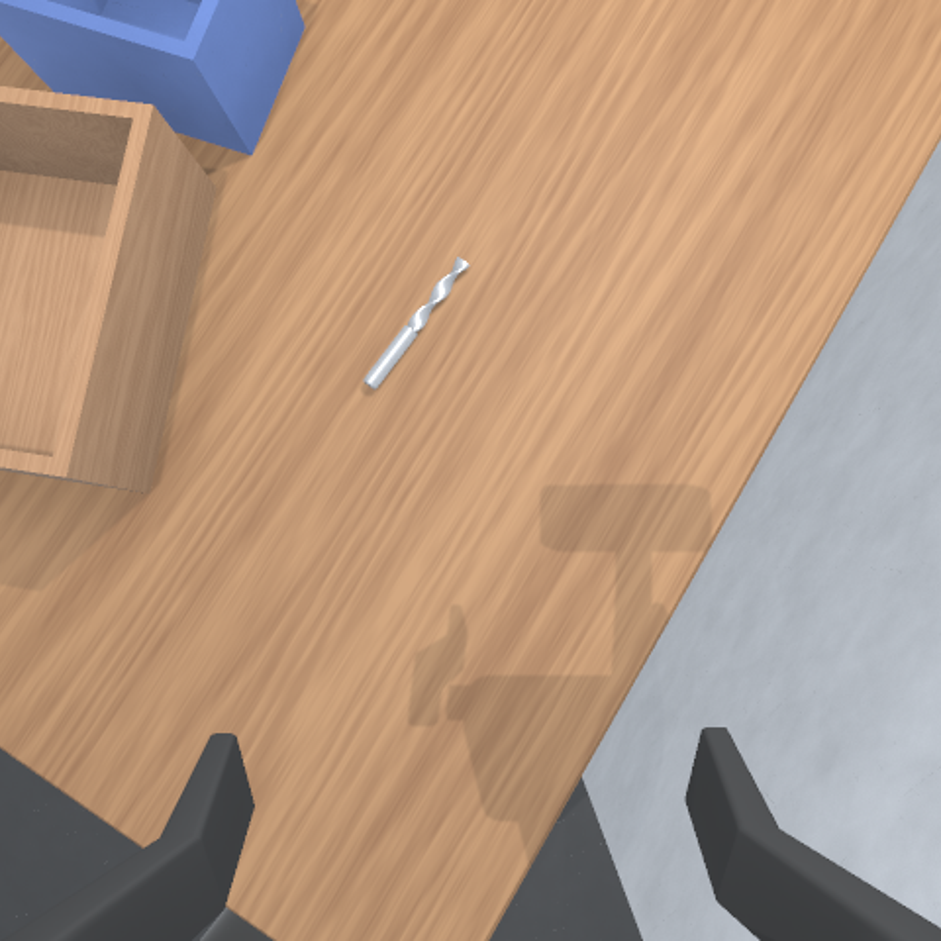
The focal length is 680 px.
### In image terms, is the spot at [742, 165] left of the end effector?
no

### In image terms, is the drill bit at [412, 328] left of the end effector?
yes

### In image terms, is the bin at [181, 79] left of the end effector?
yes

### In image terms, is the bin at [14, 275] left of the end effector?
yes

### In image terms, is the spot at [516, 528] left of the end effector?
no

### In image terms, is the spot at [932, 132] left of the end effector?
no

